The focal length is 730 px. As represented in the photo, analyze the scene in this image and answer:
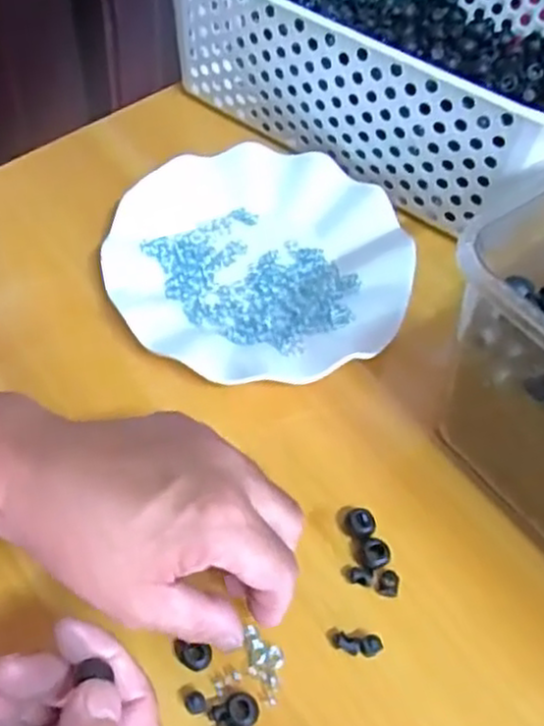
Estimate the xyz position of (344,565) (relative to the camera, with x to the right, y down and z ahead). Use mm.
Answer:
(33, 103, 375)

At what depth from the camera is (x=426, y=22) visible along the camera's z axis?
1.940ft

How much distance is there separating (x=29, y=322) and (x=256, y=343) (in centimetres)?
14.3

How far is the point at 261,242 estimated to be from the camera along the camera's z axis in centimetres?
48.7

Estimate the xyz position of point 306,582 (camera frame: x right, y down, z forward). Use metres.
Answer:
(0.015, 0.110, 0.369)

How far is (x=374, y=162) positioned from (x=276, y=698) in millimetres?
332

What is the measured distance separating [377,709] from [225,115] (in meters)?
0.415

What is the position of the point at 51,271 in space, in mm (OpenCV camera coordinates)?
(-145, -58, 461)

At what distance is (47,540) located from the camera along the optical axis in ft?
0.887

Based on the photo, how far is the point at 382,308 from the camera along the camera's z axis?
0.446m

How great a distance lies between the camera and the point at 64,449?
0.287 metres

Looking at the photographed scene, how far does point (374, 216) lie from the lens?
0.492m

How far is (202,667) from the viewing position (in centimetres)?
33.5

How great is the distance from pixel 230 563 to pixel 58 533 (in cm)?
6.8

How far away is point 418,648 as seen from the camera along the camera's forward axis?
1.160ft

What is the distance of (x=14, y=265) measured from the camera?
46.5 cm

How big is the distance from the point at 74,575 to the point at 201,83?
0.402 meters

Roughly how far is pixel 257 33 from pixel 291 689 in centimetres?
38.8
